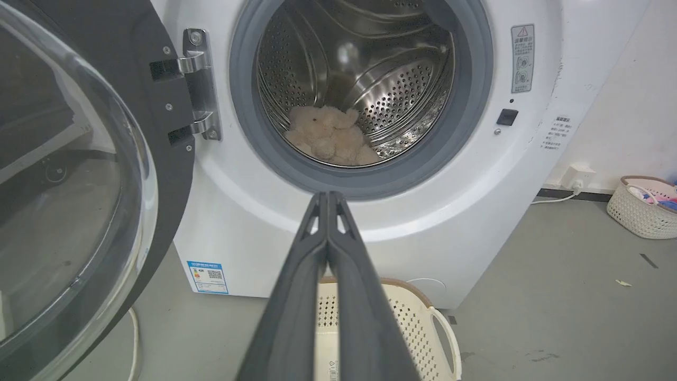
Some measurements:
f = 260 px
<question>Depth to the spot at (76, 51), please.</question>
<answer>7.7 in.</answer>
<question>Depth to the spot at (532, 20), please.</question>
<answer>11.2 in.</answer>
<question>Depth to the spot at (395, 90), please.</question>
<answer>28.2 in.</answer>
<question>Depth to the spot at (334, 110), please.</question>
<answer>24.4 in.</answer>
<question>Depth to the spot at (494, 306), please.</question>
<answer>25.4 in.</answer>
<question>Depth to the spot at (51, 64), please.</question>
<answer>6.5 in.</answer>
